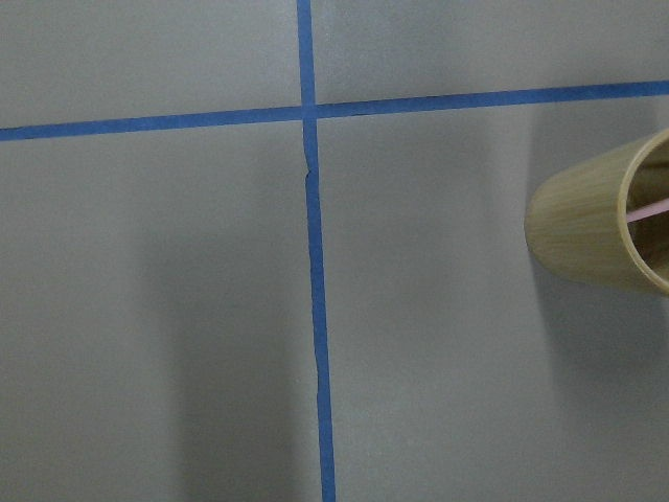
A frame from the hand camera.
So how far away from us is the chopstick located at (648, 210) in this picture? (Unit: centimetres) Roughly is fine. 26 cm.
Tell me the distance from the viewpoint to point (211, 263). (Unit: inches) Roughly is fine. 14 in.
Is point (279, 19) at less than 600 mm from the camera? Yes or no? Yes.
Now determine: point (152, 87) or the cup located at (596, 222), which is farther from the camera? Point (152, 87).
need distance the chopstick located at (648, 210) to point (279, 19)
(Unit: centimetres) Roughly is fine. 27 cm.
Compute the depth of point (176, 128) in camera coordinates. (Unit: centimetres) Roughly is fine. 36 cm.
